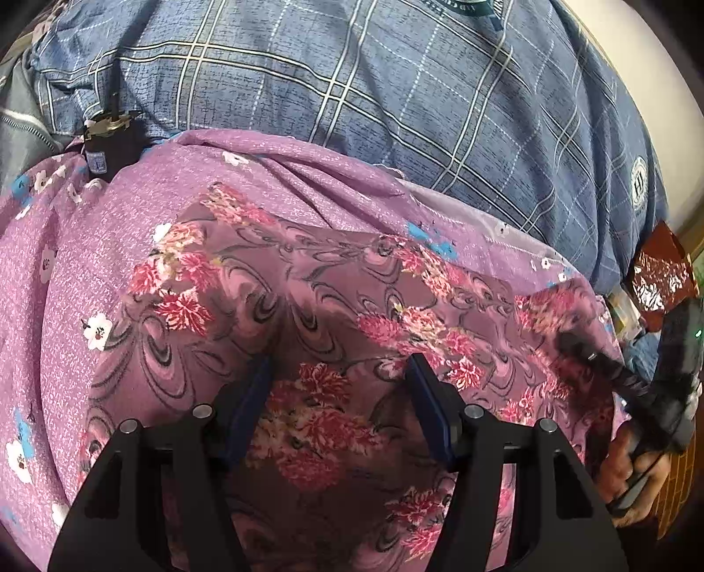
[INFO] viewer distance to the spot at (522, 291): 0.274 m
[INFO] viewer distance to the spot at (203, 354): 0.103 m
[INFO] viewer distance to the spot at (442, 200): 0.263 m
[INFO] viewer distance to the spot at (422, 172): 0.253 m
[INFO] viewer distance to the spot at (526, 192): 0.268 m
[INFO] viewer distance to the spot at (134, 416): 0.076 m
